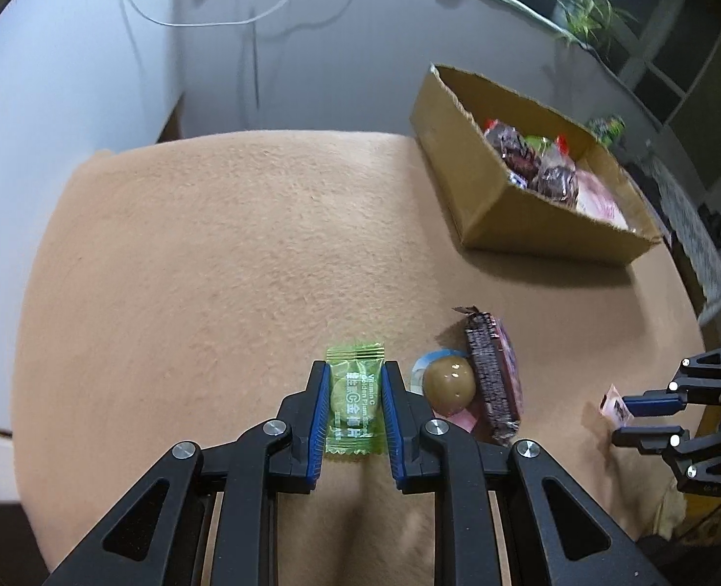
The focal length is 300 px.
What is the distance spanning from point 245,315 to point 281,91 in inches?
22.50

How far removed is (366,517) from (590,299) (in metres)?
0.234

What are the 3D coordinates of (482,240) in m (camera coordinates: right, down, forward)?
(0.076, -0.032, 0.174)

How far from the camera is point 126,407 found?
9.9 centimetres

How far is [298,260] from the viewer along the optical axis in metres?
0.154

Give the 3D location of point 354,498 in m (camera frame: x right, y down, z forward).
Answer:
(-0.002, 0.088, 0.107)

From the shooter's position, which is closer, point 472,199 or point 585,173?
point 472,199

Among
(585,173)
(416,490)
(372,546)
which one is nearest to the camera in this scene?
(416,490)

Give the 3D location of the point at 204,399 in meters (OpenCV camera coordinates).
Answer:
(-0.068, 0.046, 0.113)

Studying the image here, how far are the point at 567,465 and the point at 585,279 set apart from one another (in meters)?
0.159

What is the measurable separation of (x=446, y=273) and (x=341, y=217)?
7.0 cm

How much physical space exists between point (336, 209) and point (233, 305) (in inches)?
3.26

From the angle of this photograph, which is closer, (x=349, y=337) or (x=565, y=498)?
(x=565, y=498)

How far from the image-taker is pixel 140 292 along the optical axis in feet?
0.411

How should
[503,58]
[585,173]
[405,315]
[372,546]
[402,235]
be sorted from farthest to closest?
[503,58], [585,173], [402,235], [405,315], [372,546]

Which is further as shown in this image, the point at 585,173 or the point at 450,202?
the point at 585,173

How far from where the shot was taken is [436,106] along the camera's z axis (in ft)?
0.609

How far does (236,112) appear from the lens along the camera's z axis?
51.7cm

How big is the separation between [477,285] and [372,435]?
4.38 inches

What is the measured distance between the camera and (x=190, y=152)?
0.174m

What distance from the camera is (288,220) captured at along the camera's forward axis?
0.540ft

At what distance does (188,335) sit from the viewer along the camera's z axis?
0.404 ft

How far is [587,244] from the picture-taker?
0.579 feet
